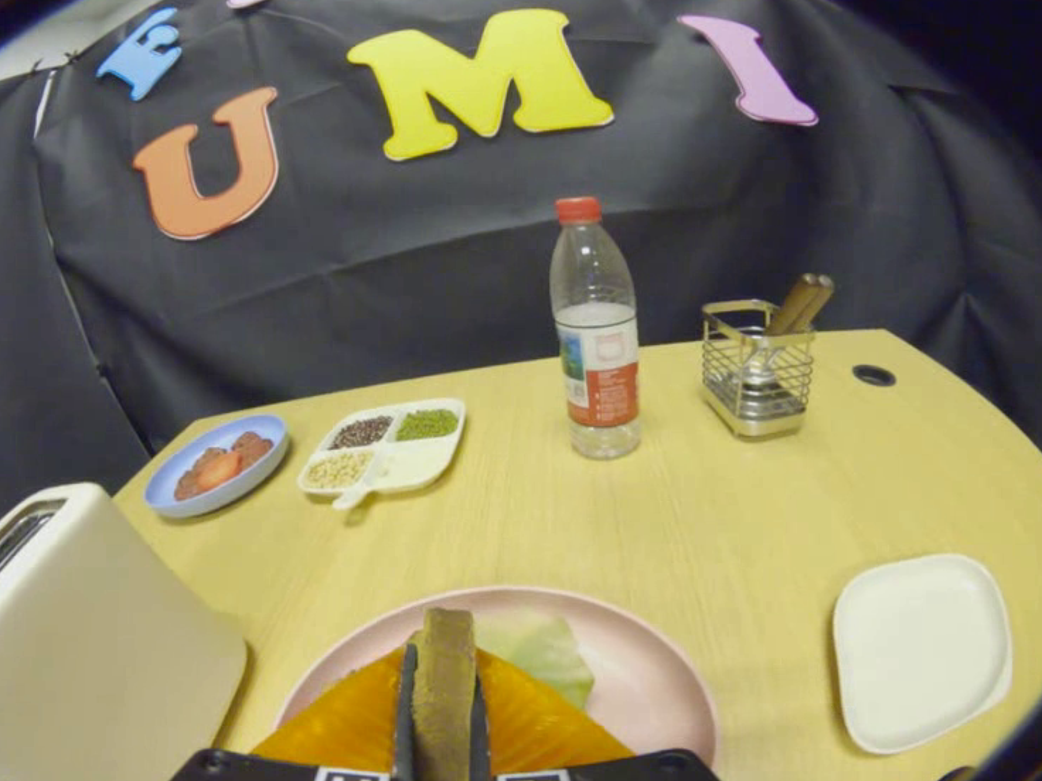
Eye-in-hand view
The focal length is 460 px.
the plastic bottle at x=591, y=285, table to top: 21 centimetres
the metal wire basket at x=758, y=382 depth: 32 centimetres
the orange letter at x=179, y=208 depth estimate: 59 centimetres
